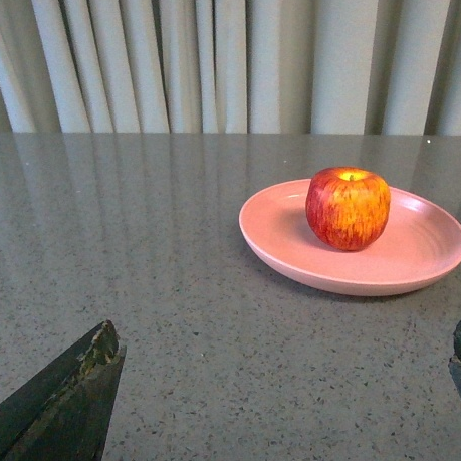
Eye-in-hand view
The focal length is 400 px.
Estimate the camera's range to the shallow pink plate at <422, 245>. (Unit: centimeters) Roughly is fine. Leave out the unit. 36
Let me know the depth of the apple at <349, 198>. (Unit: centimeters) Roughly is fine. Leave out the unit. 32
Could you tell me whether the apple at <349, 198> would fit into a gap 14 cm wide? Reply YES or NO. YES
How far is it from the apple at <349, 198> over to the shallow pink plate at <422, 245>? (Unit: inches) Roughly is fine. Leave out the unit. 4
